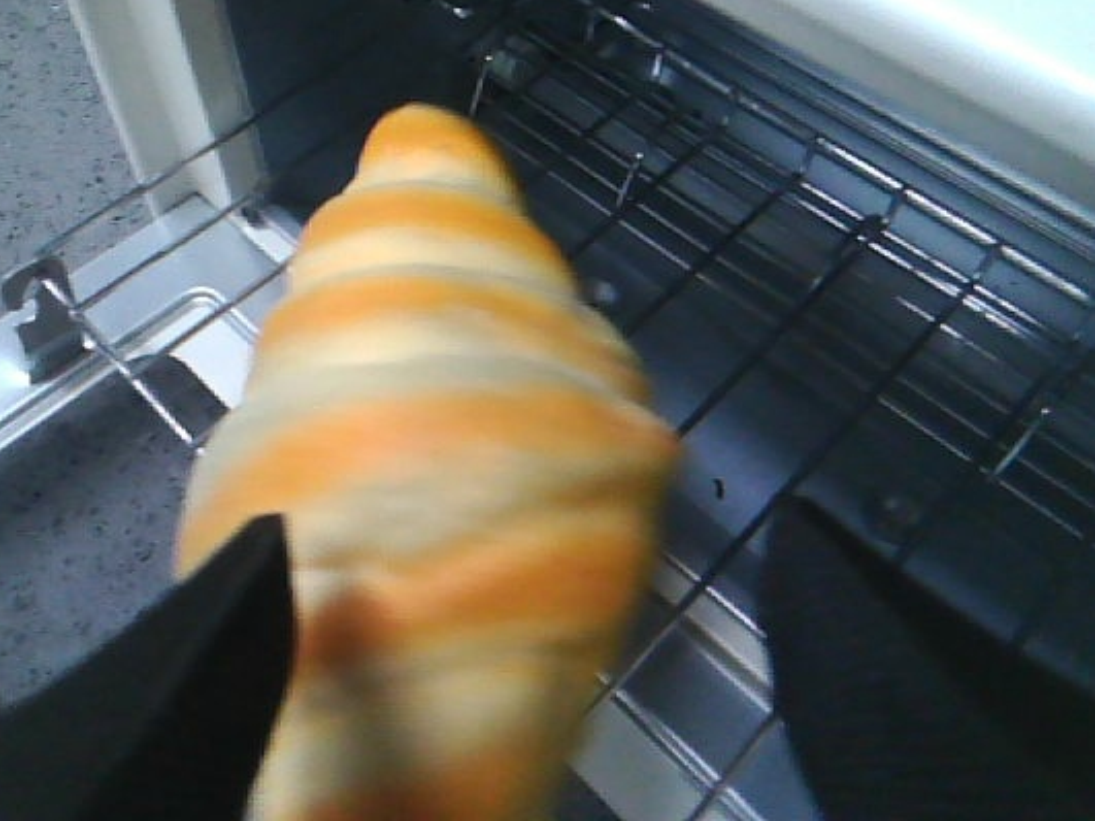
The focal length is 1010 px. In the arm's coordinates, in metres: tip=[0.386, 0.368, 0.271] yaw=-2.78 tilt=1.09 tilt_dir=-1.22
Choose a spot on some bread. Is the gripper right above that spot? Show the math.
Bread: pixel (456, 448)
Where the gripper would land: (539, 669)
Offset right in the picture ≈ -0.012 m
Offset up in the picture ≈ 0.029 m
Picture right, in the arm's axes = (cos(yaw), sin(yaw)) = (cos(-2.78), sin(-2.78)) = (-0.935, -0.354)
Picture up, in the arm's axes = (-sin(yaw), cos(yaw)) = (0.354, -0.935)
Move = offset right * picture right + offset up * picture up = -0.012 * (-0.935, -0.354) + 0.029 * (0.354, -0.935) = (0.021, -0.023) m
Goal = tip + move = (0.386, 0.368) + (0.021, -0.023) = (0.407, 0.345) m
Length of the move = sqrt(0.021^2 + (-0.023)^2) = 0.031 m
Lined up (within 0.02 m)? 0.031 >= 0.02, so no
